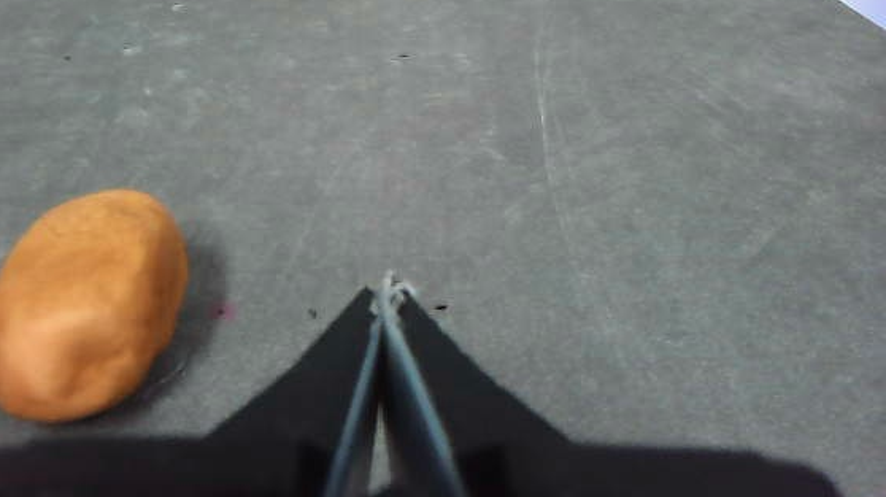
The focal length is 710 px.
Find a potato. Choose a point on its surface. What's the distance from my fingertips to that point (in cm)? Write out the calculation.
Where the fingertips would meet: at (389, 302), depth ≈ 13.4 cm
Potato: at (84, 302), depth ≈ 22.7 cm
Ahead = object depth - fingertip depth = 22.7 - 13.4 = 9.3 cm
Right of the fingertips ≈ -9.6 cm
Down from the fingertips ≈ 1.8 cm
Straight-line distance = √(ahead² + right² + down²) = √(9.3² + (-9.6)² + 1.8²) = 13.5 cm
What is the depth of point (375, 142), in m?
0.41
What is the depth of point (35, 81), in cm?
45.2
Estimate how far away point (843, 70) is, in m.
0.49
